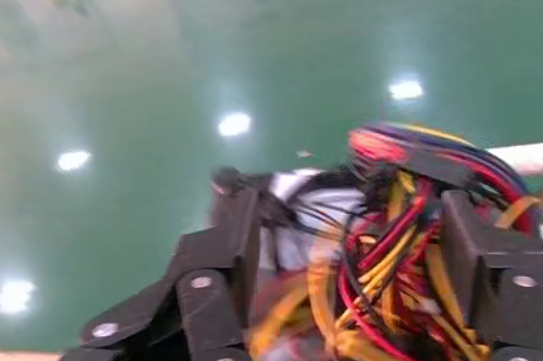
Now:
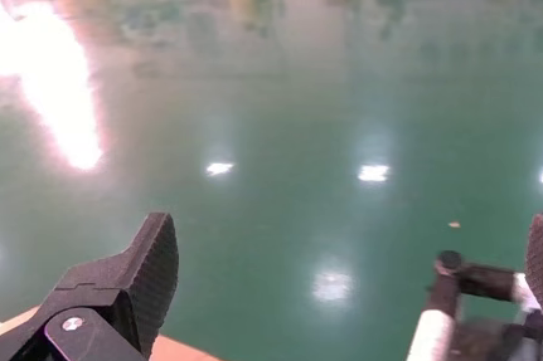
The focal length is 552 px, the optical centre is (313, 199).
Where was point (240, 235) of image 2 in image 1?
[104, 223]
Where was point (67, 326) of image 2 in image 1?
on the gripper
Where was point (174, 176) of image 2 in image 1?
[17, 182]
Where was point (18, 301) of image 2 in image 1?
out of view
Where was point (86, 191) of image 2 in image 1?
out of view
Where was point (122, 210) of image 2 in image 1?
out of view
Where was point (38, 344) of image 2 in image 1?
on the gripper
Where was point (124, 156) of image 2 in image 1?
out of view
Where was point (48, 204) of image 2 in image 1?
out of view
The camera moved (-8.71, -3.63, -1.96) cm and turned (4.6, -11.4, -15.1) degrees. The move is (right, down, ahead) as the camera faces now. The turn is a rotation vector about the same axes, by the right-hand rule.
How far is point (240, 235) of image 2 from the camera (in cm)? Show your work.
In image 1: (104, 223)
Lens distortion: small
Corrected for the turn = (104, 223) rotated by (-4.6, 11.4, 15.1) degrees = (216, 226)
Parallax in x = 216 - 240 = -24 px
Pixels from centre = 216 - 313 = -97 px
Depth = (focal length × move right - pixels from centre × move ahead) / parallax = (552 × (-8.71) - (-97) × (-1.96)) / (-24) = (-4807.92 - 190.12) / (-24) = -4998.04 / (-24) = 208.3 cm
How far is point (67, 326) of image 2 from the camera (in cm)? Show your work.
In image 1: it moves with the camera, so can't triangulate
Estimated depth ≈ 9.9 cm
